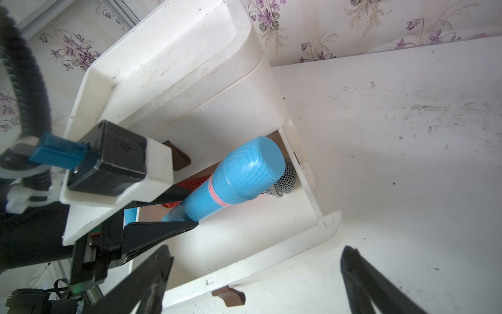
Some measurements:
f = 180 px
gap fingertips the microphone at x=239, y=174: 5.9 centimeters.
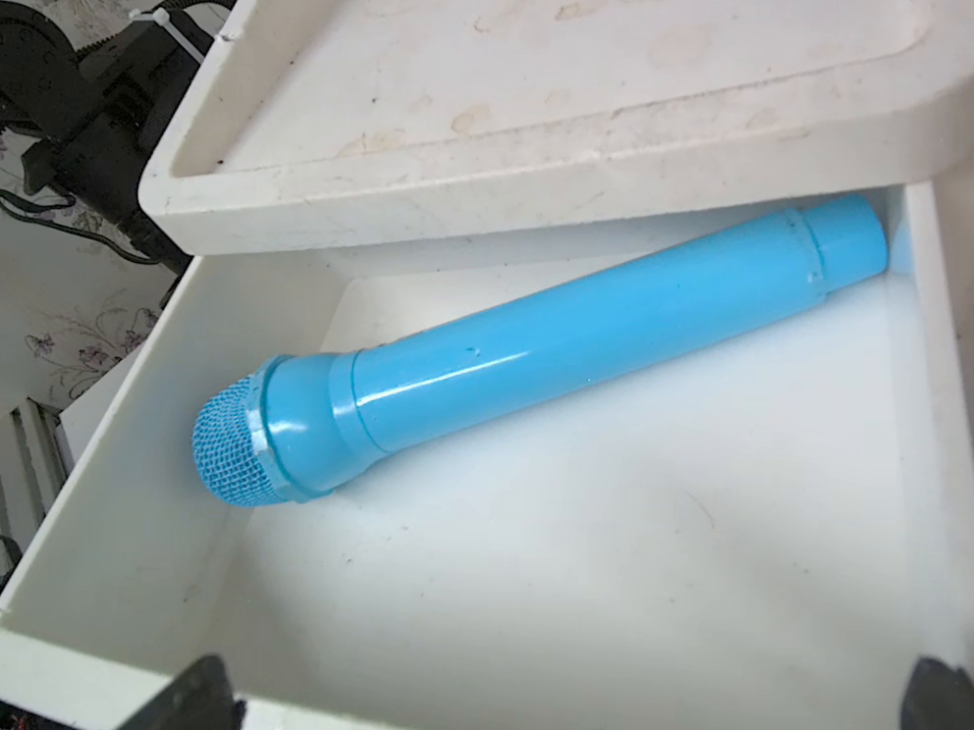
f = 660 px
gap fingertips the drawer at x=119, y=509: 18.2 centimeters.
